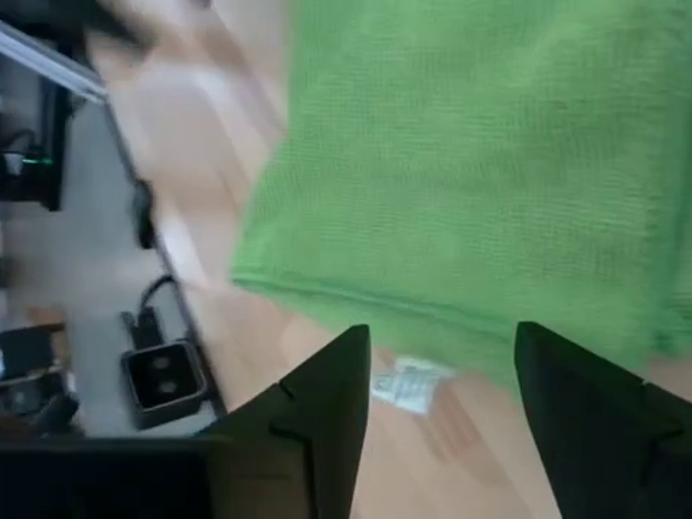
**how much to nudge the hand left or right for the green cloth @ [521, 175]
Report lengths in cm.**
right 2.7 centimetres

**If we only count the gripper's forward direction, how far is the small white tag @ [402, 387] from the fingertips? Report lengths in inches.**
2.4 inches

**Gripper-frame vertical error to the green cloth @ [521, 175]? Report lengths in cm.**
up 3.1 centimetres

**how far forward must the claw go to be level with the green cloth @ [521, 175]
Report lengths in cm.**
4.5 centimetres

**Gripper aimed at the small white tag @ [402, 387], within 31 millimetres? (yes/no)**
no

